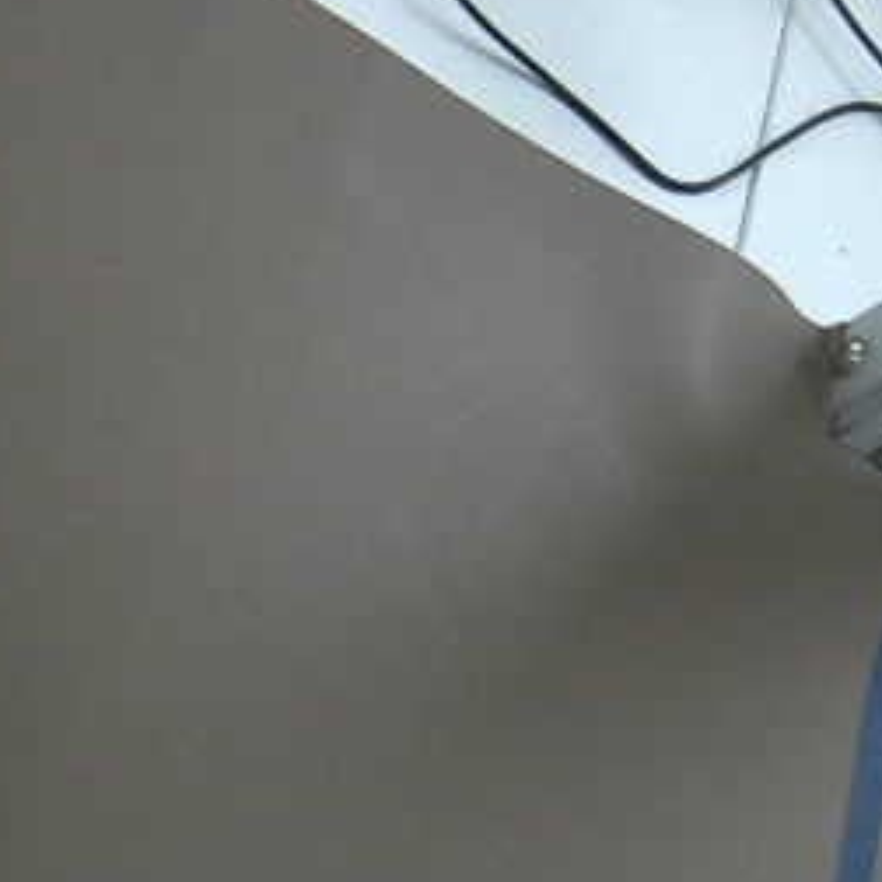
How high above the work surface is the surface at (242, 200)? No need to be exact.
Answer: It's 0mm up.
